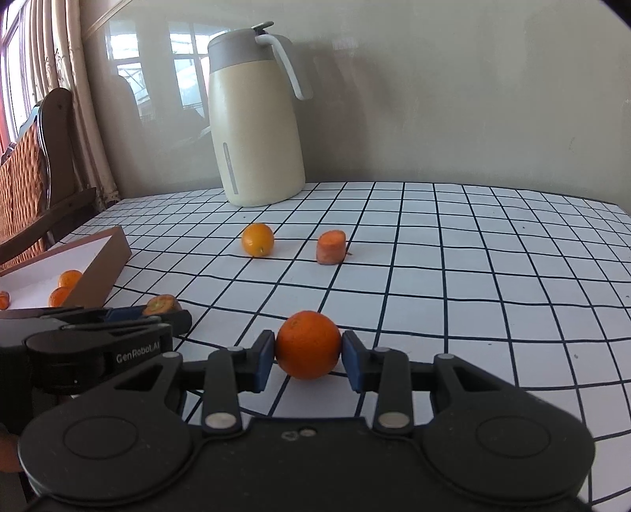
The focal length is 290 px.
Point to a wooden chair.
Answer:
[36, 169]

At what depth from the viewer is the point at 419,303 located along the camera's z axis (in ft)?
0.691

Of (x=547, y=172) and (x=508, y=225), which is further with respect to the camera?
(x=547, y=172)

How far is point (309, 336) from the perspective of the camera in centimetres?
12.8

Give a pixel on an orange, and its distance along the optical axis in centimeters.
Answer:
(308, 345), 12.7 centimeters

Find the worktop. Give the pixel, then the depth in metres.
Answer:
(473, 276), 0.224 metres

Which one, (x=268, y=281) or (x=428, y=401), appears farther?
(x=268, y=281)

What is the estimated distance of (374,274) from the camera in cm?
25.1

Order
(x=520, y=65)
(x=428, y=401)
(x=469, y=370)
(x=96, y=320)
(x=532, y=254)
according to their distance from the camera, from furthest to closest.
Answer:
(x=520, y=65)
(x=532, y=254)
(x=96, y=320)
(x=428, y=401)
(x=469, y=370)

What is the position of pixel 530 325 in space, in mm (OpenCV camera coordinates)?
(159, 42, 166)

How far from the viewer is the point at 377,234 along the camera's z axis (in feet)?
1.012

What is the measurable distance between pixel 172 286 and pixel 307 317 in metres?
0.203

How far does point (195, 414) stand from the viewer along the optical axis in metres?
0.149

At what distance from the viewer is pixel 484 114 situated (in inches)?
14.09

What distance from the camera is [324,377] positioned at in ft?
0.556

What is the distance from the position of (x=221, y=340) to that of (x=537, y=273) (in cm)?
27.8

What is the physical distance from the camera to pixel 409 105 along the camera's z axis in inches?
15.64

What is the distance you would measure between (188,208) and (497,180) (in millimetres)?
537

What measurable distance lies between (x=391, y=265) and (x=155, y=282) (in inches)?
9.71

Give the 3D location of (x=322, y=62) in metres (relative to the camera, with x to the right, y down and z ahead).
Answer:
(0.021, -0.340, 0.400)
